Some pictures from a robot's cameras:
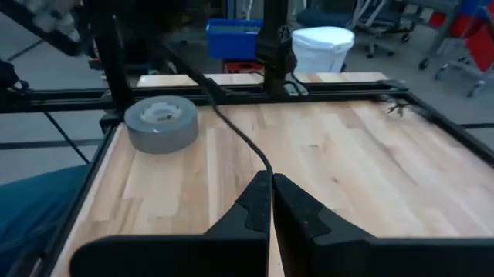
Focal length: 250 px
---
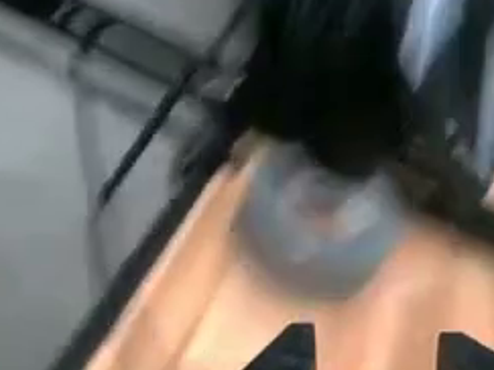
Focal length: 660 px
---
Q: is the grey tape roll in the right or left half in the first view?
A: left
